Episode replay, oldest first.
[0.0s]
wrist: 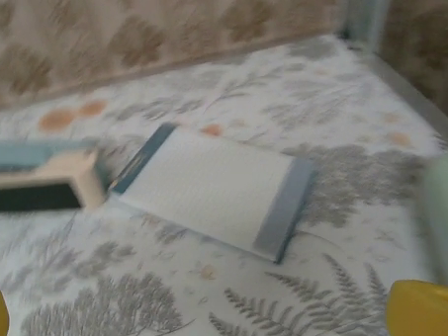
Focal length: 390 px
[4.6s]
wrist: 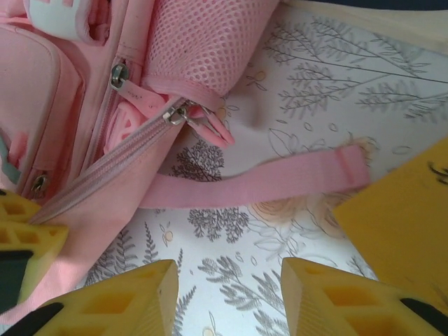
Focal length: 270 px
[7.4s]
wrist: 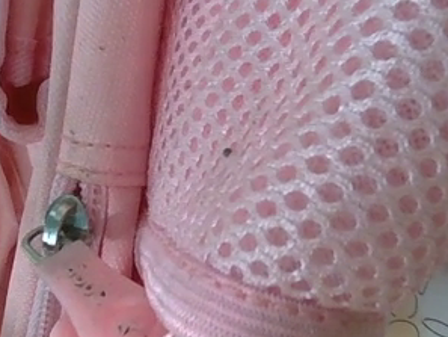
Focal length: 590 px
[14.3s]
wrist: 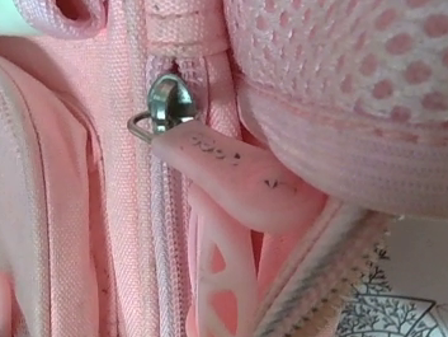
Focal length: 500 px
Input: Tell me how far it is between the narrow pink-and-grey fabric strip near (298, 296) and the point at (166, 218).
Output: 47 mm
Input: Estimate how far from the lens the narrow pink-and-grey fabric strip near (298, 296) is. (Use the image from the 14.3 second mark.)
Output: 61 mm
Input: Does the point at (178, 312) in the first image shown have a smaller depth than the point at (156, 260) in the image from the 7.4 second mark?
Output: No
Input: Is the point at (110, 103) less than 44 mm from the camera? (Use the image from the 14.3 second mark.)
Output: No
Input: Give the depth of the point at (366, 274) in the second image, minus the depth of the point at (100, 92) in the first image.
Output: -292 mm
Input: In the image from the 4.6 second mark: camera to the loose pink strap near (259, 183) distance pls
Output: 186 mm
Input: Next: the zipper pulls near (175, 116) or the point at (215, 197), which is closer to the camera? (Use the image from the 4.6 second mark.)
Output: The zipper pulls near (175, 116)
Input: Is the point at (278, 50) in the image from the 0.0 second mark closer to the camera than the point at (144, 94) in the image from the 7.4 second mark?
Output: No
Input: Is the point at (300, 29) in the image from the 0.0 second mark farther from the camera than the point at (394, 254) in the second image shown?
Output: Yes
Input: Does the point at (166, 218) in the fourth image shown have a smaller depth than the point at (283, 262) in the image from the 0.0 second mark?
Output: Yes
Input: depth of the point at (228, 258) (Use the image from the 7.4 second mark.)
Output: 68 mm
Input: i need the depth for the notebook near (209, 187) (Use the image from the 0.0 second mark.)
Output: 311 mm
